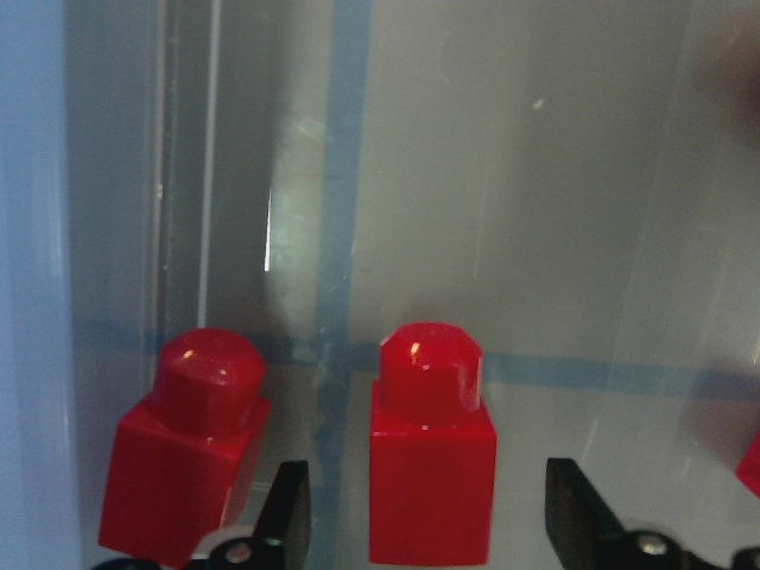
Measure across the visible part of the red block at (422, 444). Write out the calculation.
Actual size: about 3.0 cm
Edge pixels: (370, 443), (495, 446)
Size in the image = sqrt((495 - 370)^2 + (446 - 443)^2) = 125 px
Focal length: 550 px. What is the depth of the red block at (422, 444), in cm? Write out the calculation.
Depth = focal length * actual size / size in the image = 550 * 3.0 / 125 = 13.2 cm
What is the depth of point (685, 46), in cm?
14.4
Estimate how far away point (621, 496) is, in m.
0.179
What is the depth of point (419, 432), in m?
0.132
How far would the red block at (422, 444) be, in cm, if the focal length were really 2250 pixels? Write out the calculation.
Depth = focal length * actual size / size in the image = 2250 * 3.0 / 125 = 54.0 cm
